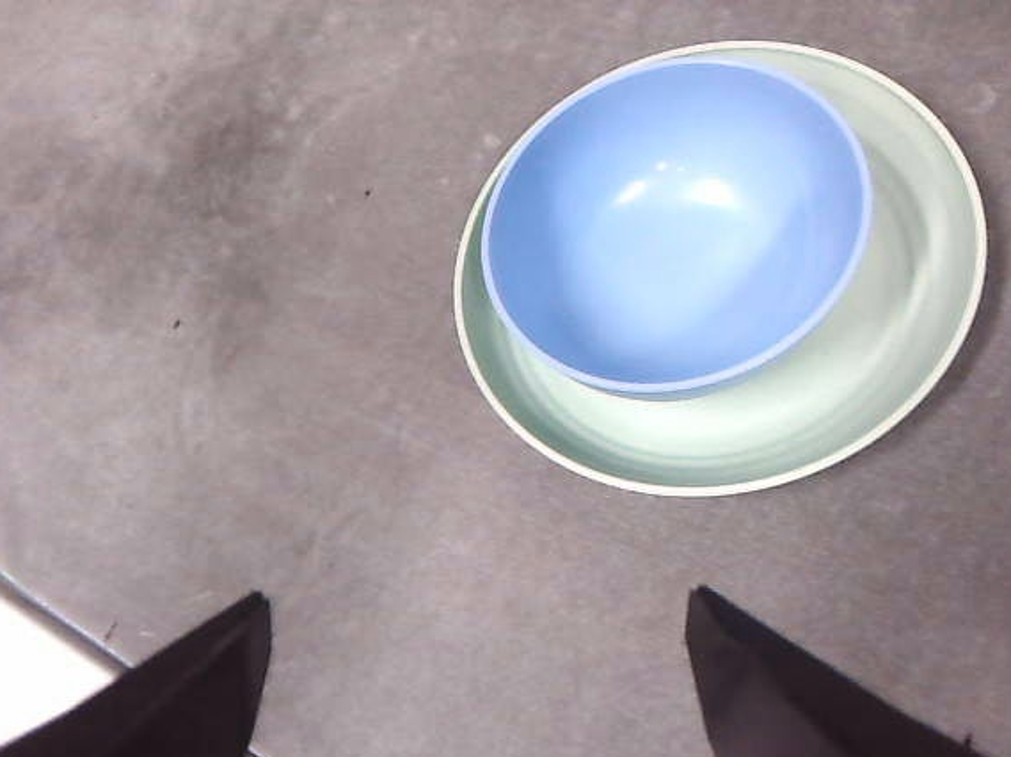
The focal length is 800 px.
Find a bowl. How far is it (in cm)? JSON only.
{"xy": [677, 221], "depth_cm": 35.5}
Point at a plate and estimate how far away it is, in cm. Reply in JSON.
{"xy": [891, 356], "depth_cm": 29.8}
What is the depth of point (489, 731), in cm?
30.4
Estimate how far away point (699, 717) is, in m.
0.283
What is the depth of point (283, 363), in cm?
39.3
